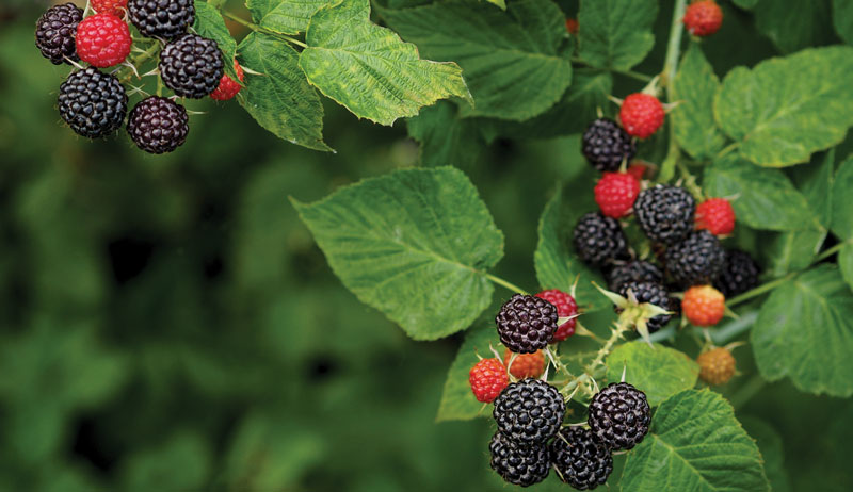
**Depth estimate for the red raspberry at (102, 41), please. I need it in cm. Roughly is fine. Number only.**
22

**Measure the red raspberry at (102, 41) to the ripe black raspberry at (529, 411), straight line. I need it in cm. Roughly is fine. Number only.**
10

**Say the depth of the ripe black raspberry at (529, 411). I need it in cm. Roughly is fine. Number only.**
22

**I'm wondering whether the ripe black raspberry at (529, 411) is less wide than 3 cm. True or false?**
true

